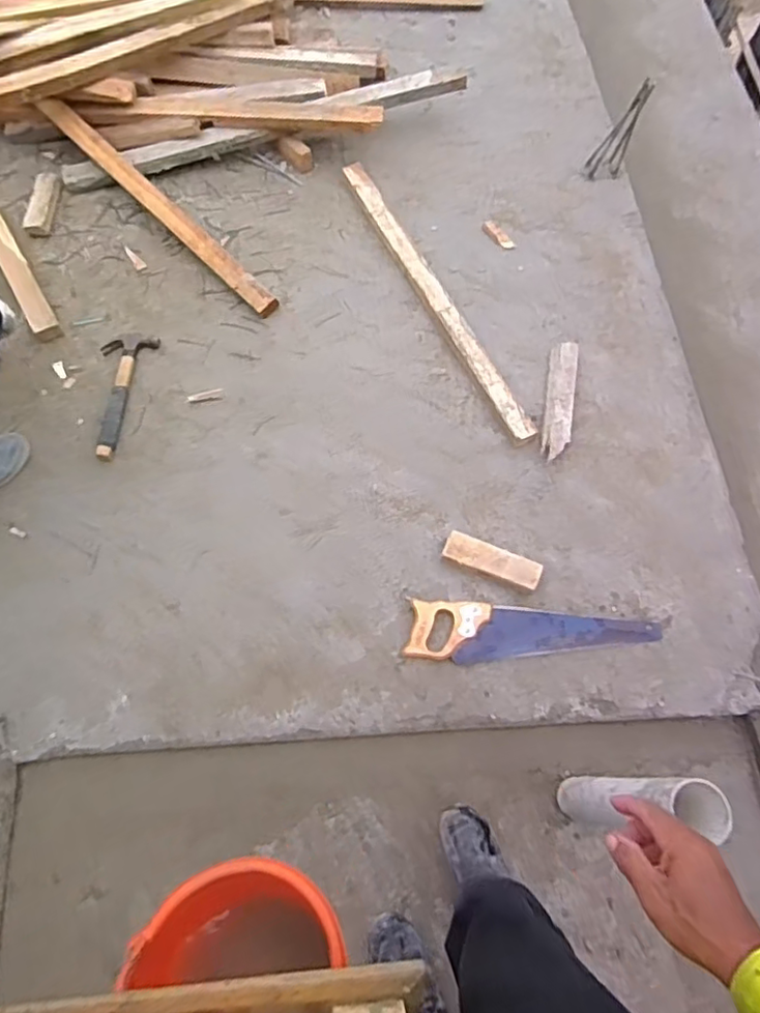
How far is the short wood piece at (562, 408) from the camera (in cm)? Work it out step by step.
Endpoints: (563, 342), (551, 461)
True size ≈ 28.4 cm
Size in pixels = sqrt((563 - 551)^2 + (461 - 342)^2) = 120 px
Focal length ≈ 630 px
Depth = focal length * true size / size in pixels = 630 * 28.4 / 120 = 149.1 cm
